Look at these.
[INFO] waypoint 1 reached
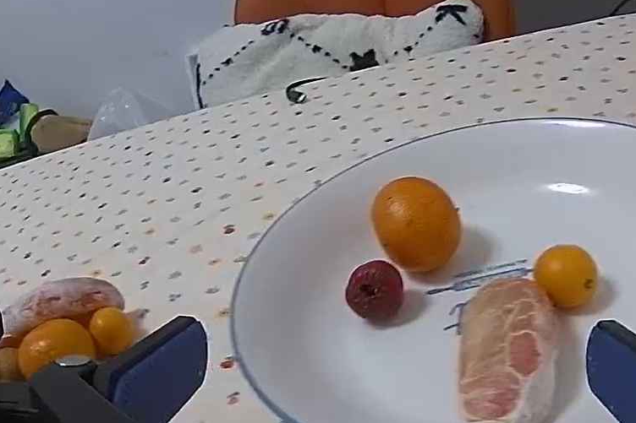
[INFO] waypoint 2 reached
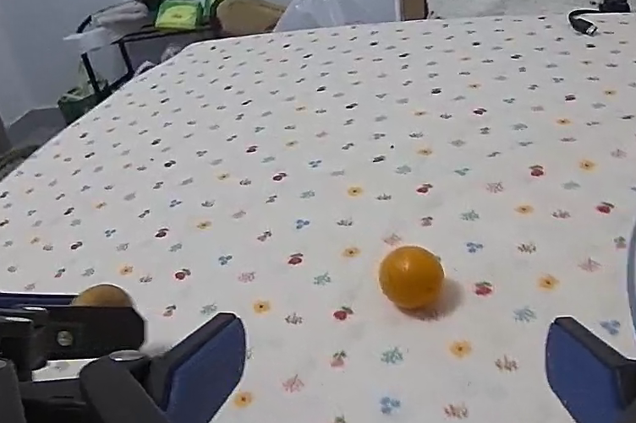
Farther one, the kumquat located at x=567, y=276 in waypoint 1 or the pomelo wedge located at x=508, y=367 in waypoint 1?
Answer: kumquat
